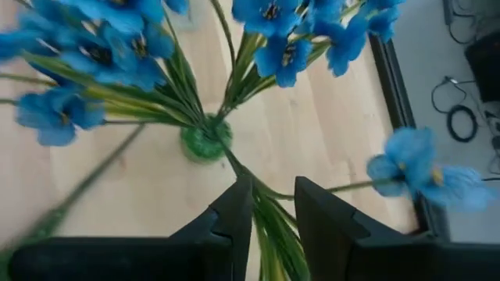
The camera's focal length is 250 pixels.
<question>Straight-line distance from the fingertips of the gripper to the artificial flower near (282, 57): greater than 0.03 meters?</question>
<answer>yes</answer>
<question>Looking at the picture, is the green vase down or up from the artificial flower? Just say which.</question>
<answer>down</answer>
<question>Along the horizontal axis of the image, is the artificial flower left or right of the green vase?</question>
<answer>right</answer>
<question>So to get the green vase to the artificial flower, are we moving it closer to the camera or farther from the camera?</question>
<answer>closer</answer>
